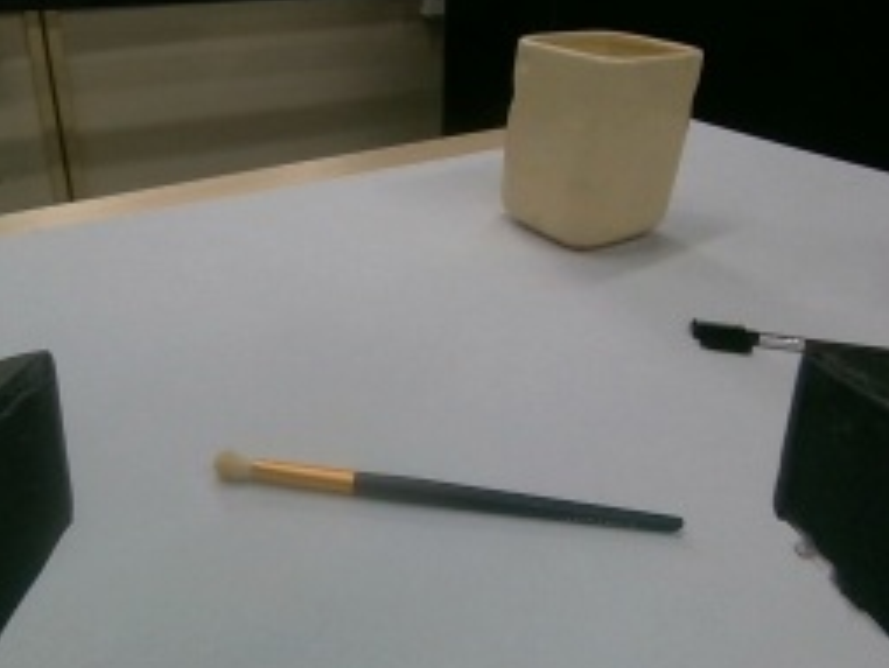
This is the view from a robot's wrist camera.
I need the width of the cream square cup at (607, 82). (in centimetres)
9.9
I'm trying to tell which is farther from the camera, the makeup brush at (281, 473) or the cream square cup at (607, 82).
cream square cup
